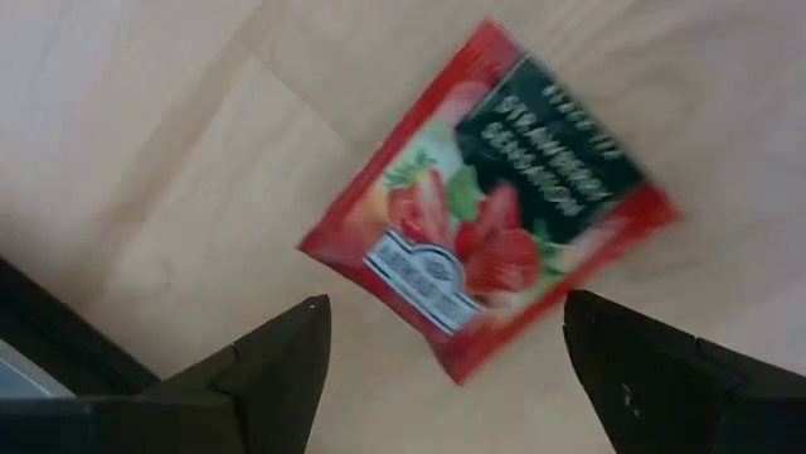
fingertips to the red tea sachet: 1 inch
